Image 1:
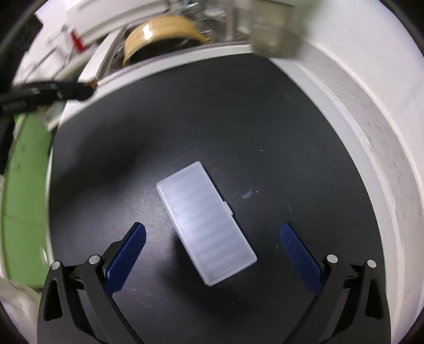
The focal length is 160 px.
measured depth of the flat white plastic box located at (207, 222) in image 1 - 6 in.
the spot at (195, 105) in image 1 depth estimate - 8 in.
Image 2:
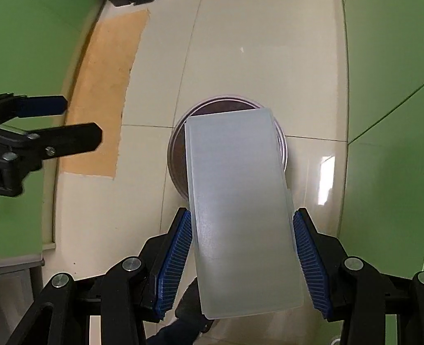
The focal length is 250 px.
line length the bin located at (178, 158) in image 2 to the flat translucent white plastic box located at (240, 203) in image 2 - 14 in.
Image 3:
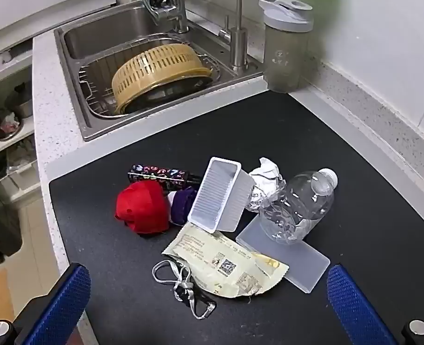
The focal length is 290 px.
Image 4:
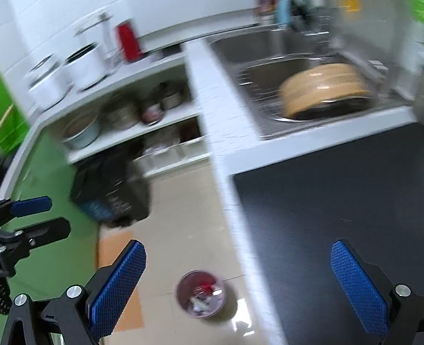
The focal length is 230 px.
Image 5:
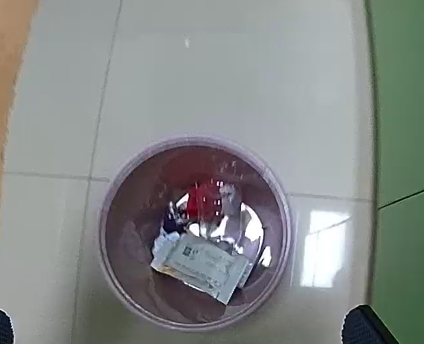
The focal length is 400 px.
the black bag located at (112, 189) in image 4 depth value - 44 in.
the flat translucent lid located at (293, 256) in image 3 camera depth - 12 in.
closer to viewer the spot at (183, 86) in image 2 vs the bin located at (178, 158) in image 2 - The bin located at (178, 158) in image 2.
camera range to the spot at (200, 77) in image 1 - 9 in.
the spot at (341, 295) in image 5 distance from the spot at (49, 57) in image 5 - 27 in.
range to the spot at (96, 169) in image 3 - 16 in.
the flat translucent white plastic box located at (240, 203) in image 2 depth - 5 in.
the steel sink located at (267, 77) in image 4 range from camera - 25 in.
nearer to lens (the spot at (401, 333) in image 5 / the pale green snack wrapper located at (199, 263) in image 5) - The spot at (401, 333) in image 5.
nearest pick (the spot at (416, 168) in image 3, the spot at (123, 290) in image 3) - The spot at (123, 290) in image 3.
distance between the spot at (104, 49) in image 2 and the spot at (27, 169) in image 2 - 35 in.
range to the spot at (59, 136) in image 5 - 27 in.
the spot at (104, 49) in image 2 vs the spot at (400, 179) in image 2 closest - The spot at (400, 179) in image 2.
